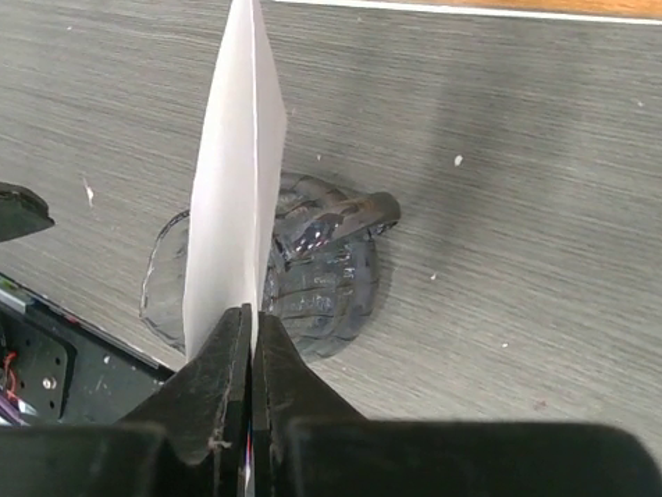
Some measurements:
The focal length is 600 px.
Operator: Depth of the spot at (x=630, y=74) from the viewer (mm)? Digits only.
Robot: 284
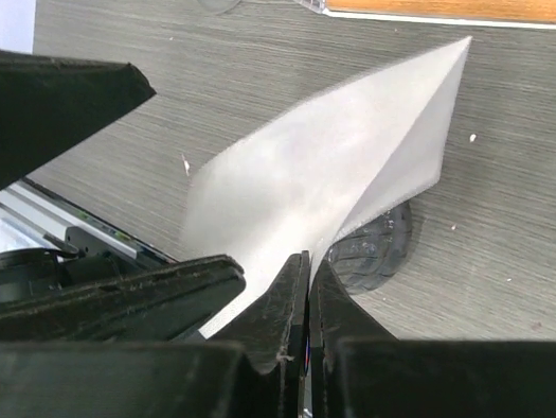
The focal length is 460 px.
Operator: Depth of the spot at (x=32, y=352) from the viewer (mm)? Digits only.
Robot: 34
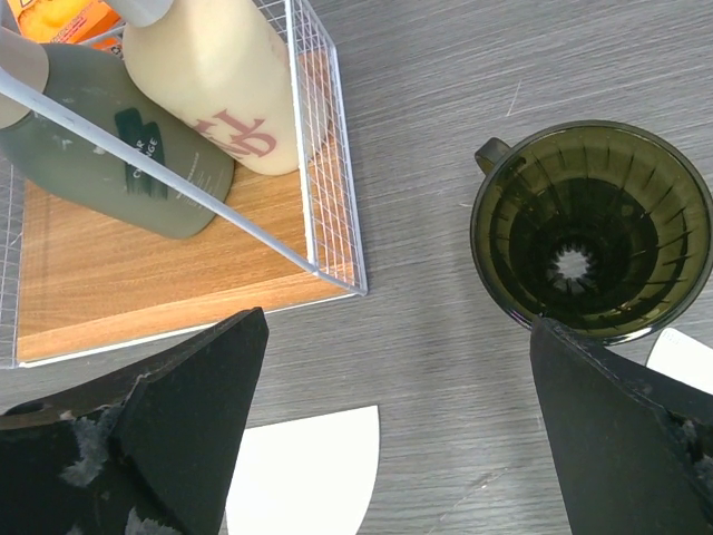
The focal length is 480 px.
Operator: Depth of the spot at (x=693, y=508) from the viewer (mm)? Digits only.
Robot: 62
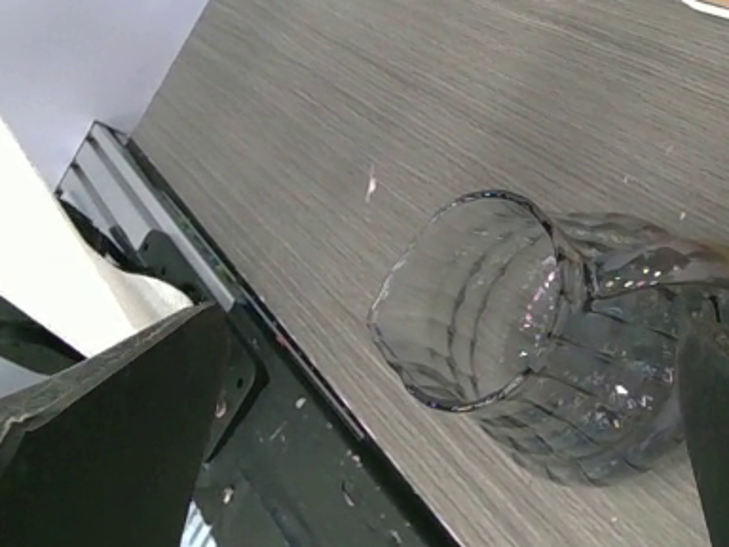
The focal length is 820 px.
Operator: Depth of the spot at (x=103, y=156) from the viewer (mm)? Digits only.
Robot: 745
